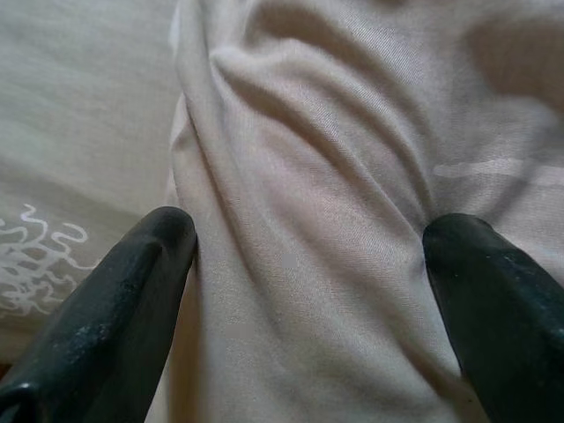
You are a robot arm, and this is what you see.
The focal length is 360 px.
Estimate the camera's range to the spot at <450, 174>. Use a full sentence.
The spot at <450, 174> appears at a camera distance of 0.092 metres.

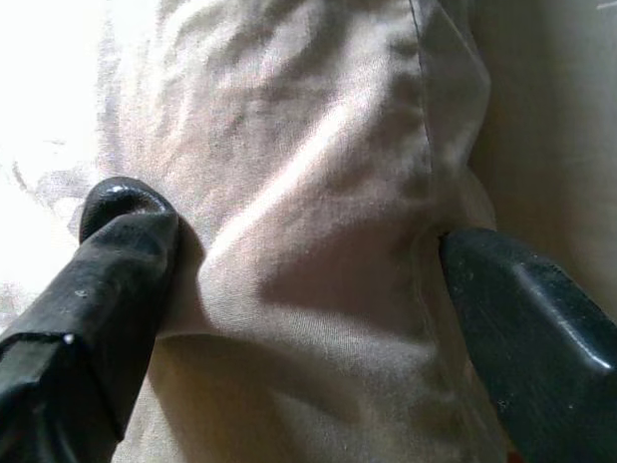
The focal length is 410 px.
Estimate the camera's range to the spot at <277, 160>. Use a full sentence.
The spot at <277, 160> appears at a camera distance of 0.091 metres.

